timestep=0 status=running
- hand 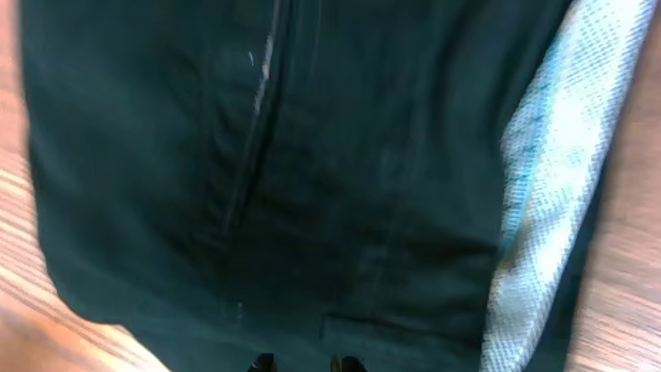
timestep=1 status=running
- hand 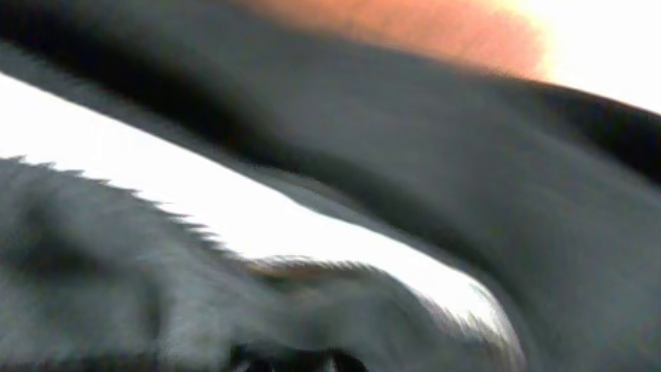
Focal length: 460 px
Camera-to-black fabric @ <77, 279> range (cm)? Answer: 10.3 cm
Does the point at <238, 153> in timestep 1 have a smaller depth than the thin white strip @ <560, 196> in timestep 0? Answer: yep
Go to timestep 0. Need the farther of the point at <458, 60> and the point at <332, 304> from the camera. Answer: the point at <332, 304>
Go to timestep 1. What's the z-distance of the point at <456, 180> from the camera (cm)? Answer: 8.7 cm
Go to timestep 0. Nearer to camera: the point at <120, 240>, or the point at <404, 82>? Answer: the point at <404, 82>
